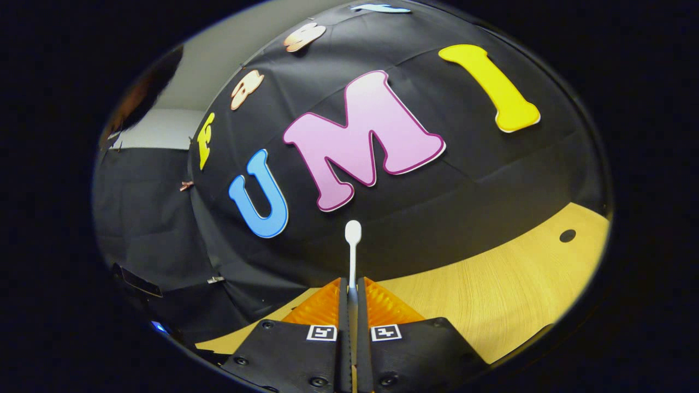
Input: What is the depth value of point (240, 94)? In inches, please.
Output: about 20.4 inches
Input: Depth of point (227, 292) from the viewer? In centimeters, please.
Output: about 69.8 centimeters
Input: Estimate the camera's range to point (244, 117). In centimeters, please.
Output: about 53.1 centimeters
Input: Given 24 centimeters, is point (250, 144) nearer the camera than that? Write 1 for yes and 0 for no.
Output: 0
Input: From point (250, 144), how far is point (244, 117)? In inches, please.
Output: about 5.9 inches
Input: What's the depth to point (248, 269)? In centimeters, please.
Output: about 77.3 centimeters
